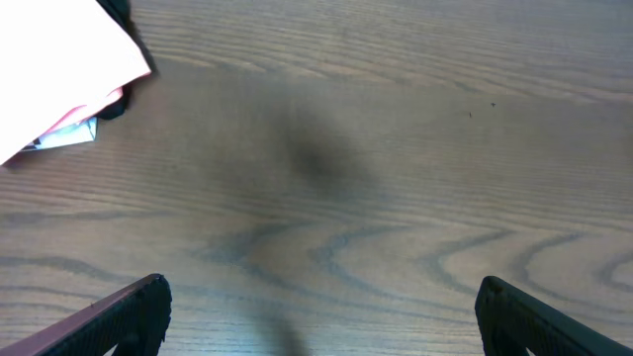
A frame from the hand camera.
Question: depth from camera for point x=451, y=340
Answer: approx. 0.302 m

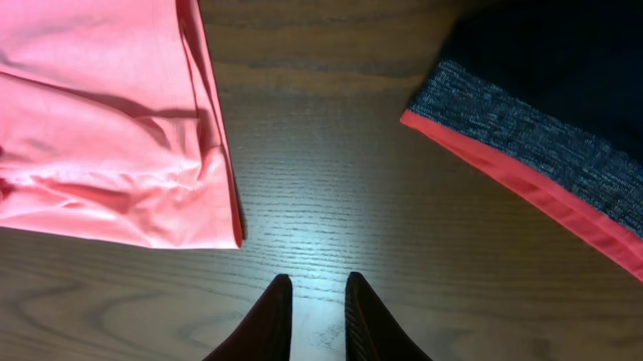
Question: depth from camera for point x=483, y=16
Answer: approx. 0.190 m

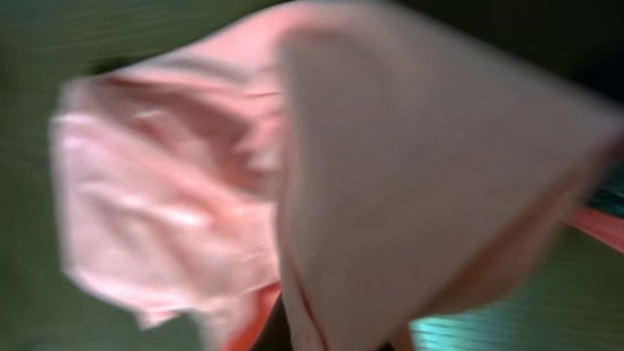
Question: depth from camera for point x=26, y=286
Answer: approx. 0.403 m

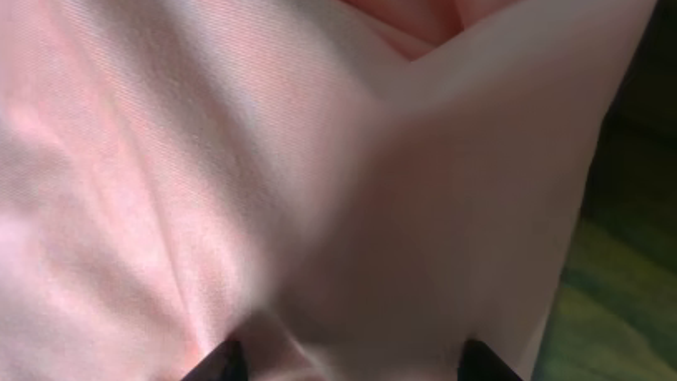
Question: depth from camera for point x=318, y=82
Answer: approx. 0.094 m

